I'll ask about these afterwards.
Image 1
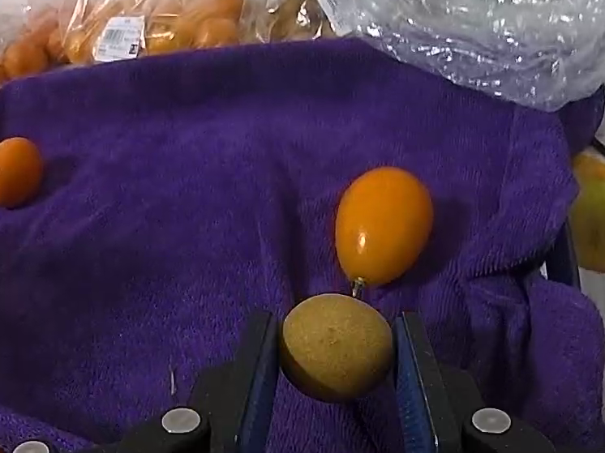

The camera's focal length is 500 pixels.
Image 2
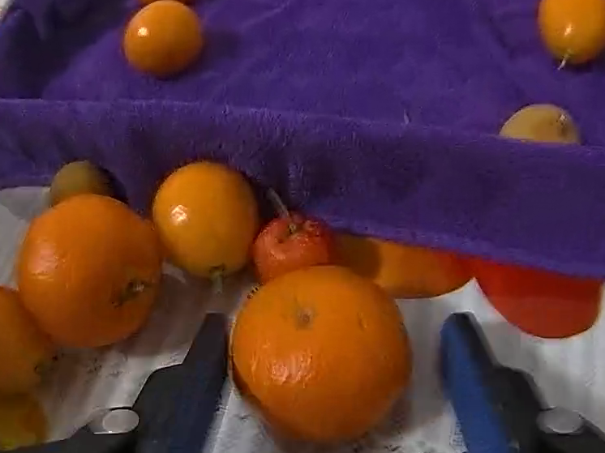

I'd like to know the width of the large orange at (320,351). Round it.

0.04m

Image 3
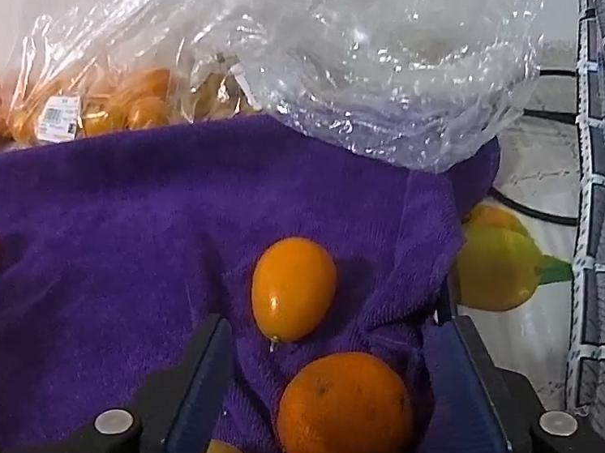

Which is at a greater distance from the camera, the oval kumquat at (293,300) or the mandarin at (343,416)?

the oval kumquat

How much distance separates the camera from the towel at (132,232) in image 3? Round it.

0.25m

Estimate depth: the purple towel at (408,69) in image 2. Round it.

0.19m

